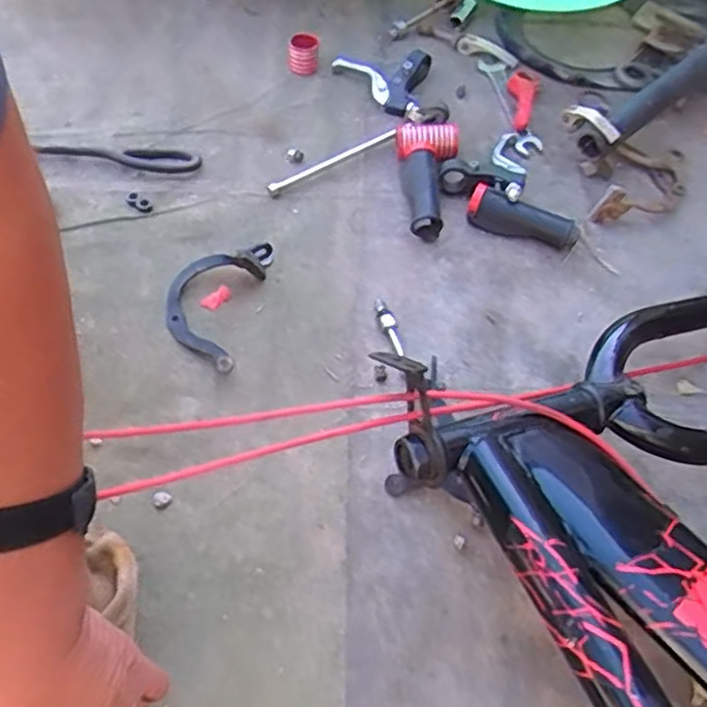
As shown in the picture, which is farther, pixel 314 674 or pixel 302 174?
pixel 302 174

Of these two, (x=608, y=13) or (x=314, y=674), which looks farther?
(x=608, y=13)

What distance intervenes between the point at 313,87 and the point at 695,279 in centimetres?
44.2

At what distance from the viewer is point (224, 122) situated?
2.490 feet

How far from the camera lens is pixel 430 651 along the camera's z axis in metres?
0.490

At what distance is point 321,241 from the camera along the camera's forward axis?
2.223 feet

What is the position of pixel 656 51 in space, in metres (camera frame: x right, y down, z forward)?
(0.324, -0.324, 0.764)

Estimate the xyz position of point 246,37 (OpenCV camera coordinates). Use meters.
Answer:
(-0.126, -0.372, 0.841)

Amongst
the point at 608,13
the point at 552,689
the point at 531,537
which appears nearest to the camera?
the point at 531,537

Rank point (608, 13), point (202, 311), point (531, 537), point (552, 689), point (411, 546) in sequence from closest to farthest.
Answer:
point (531, 537) < point (552, 689) < point (411, 546) < point (202, 311) < point (608, 13)

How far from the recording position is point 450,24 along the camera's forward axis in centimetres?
82.3

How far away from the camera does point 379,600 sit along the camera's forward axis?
507 millimetres

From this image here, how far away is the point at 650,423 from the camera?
0.499 m

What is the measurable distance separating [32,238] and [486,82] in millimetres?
627

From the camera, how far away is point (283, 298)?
0.639 metres

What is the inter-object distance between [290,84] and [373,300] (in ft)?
0.987

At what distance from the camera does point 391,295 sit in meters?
0.644

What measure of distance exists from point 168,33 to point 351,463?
1.888 feet

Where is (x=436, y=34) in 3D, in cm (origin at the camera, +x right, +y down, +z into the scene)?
(9.7, -37.1, 82.9)

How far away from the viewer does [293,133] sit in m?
0.747

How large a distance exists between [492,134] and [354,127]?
144mm

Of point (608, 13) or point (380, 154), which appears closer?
point (380, 154)

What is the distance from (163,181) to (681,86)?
1.725ft
